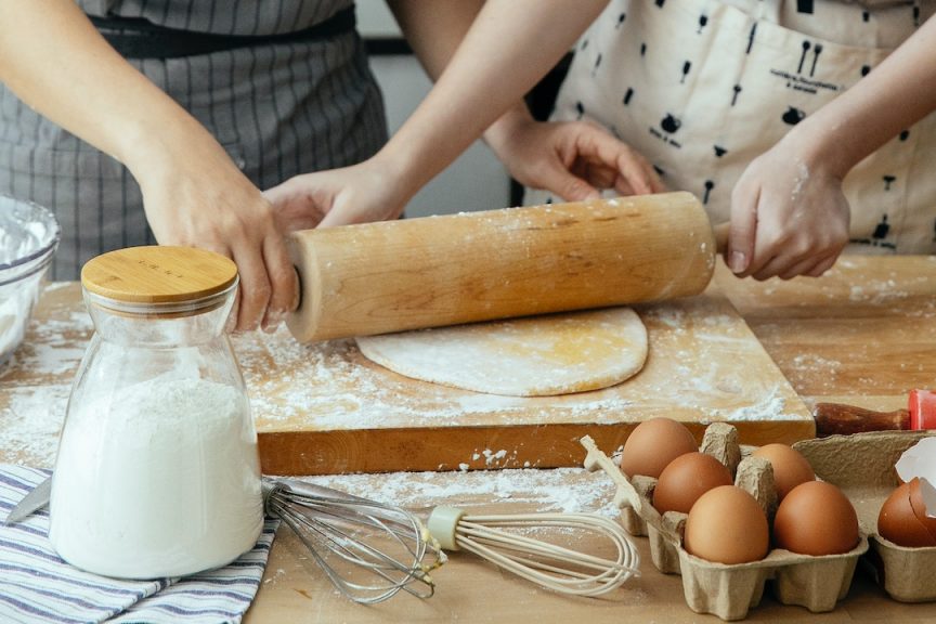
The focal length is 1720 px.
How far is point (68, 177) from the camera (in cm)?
146.0
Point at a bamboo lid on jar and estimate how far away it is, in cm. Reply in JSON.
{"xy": [158, 274], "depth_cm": 91.9}
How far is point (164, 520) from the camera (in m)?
0.924
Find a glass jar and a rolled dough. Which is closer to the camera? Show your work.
Glass jar: at (156, 421), depth ≈ 91.5 cm
Rolled dough: at (520, 352), depth ≈ 122.4 cm
Comparison: 91.5 < 122.4
Closer to the camera: glass jar
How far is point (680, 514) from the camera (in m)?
0.944
